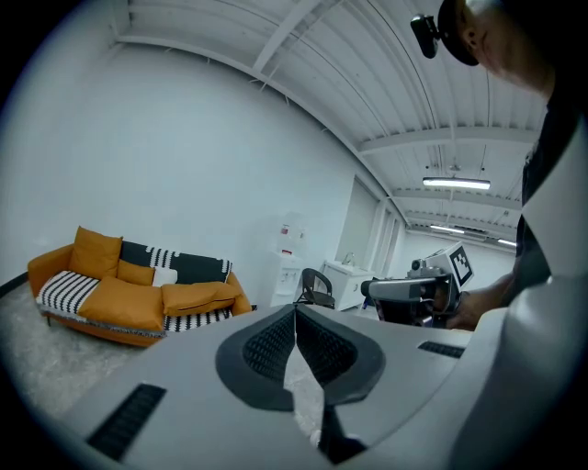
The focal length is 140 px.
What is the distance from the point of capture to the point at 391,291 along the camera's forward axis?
159mm

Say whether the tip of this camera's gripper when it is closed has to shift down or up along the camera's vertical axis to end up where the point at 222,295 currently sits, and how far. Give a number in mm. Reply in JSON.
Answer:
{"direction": "down", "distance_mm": 352}

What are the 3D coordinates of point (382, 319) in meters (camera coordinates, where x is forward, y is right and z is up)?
(0.184, 0.150, -0.141)

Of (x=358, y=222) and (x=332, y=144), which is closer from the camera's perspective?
(x=332, y=144)

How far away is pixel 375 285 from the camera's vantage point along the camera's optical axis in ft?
0.564

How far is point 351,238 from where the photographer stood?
273.4 cm

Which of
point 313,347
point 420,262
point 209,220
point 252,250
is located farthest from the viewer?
point 252,250

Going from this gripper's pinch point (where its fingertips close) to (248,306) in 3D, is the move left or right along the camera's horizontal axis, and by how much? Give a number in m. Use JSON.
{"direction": "left", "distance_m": 0.308}

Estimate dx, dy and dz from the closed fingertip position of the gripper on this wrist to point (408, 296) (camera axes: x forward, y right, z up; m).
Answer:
(0.035, 0.150, -0.031)

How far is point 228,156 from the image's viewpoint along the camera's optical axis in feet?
3.910

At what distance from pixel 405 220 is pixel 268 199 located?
17.386 feet

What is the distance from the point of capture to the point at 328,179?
1951 millimetres

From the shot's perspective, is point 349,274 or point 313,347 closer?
point 313,347

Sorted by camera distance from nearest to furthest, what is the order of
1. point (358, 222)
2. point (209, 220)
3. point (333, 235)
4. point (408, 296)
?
point (408, 296) < point (209, 220) < point (333, 235) < point (358, 222)

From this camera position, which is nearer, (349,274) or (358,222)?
(349,274)

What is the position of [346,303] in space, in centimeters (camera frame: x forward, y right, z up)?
(194.9, 85.5, -107.0)

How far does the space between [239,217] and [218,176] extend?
1.481ft

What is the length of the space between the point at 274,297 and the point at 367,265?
9.195 feet

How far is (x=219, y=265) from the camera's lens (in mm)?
1248

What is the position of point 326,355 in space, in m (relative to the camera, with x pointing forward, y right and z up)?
(0.064, 0.020, -0.070)

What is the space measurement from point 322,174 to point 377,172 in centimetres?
152.5

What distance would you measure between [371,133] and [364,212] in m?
1.694

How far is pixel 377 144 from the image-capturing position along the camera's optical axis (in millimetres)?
1750

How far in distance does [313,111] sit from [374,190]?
7.396ft

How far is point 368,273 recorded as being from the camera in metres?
2.181

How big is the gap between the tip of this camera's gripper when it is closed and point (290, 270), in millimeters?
1346

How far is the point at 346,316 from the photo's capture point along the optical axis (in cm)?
8.1
